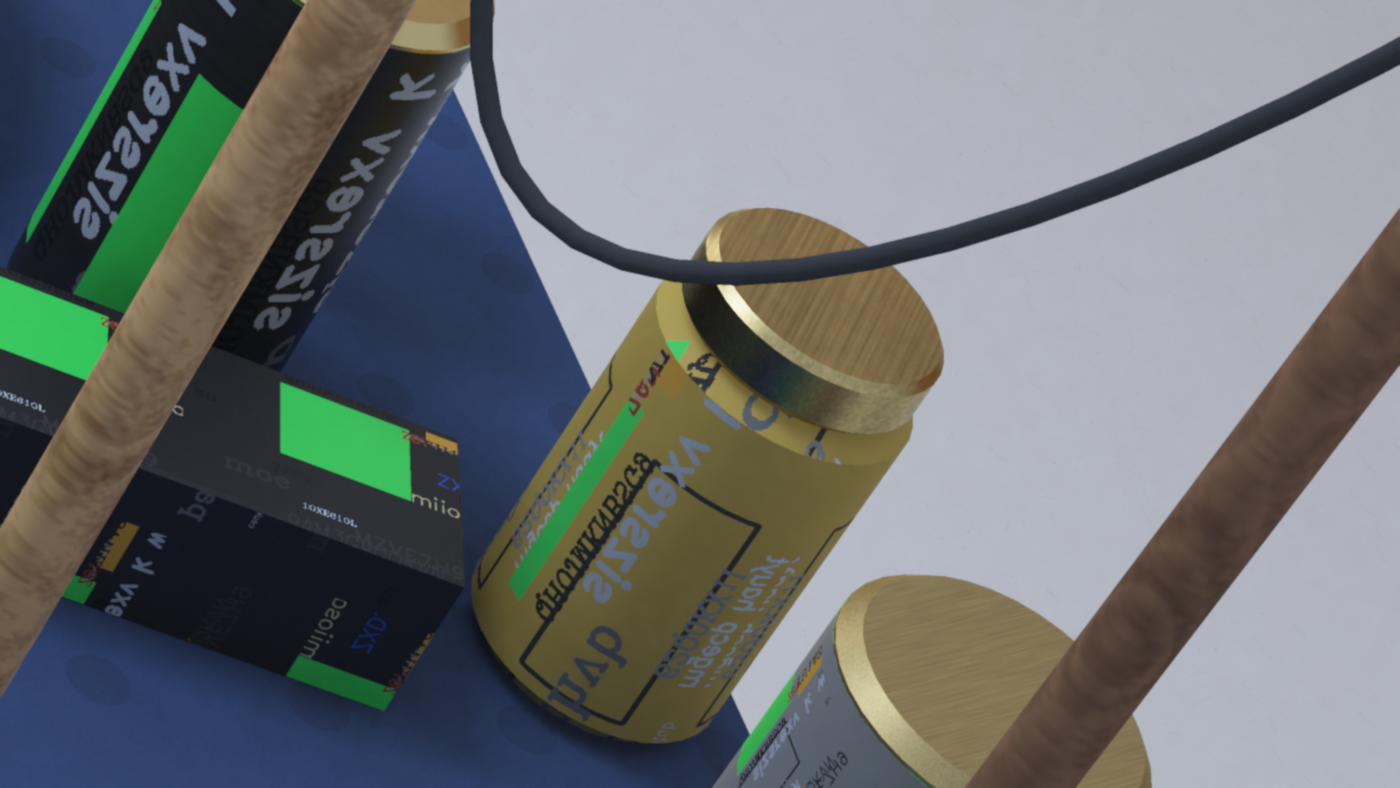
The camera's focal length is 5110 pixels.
More than 600mm between the camera and the jar near x=704, y=483? Yes.
Estimate the distance between the camera and the point at x=147, y=0. 1276mm.
How much is the distance from the jar near x=704, y=483 to the point at x=144, y=0? 257mm.
Depth to the point at x=890, y=571, please. 2435mm.
